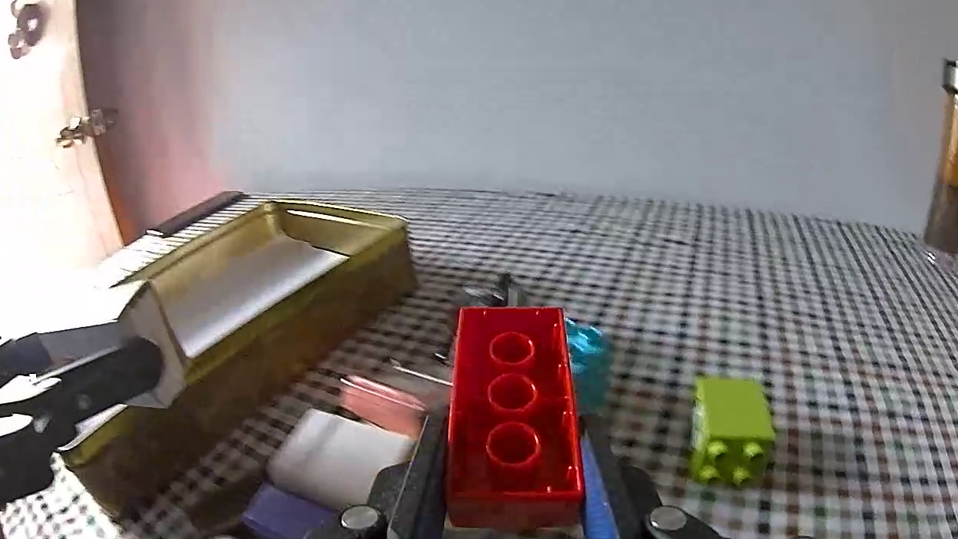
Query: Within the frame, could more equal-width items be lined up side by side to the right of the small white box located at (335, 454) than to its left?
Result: yes
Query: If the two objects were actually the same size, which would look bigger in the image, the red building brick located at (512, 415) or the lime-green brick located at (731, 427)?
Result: the red building brick
